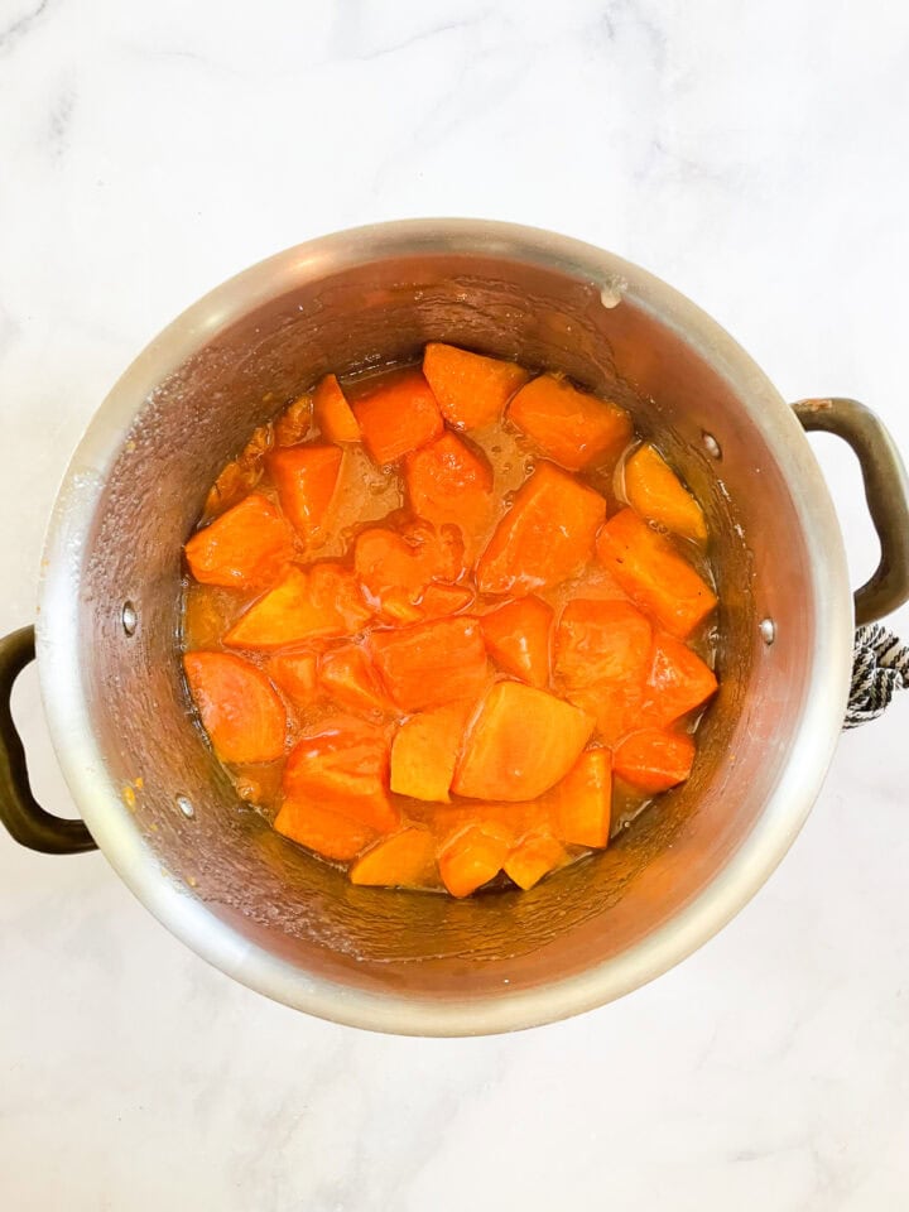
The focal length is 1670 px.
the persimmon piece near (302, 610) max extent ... 1.7 in
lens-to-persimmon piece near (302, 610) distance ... 19.7 in
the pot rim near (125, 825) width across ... 8.4 in
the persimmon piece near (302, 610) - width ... 0.9 in
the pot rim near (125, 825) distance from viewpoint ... 17.5 in
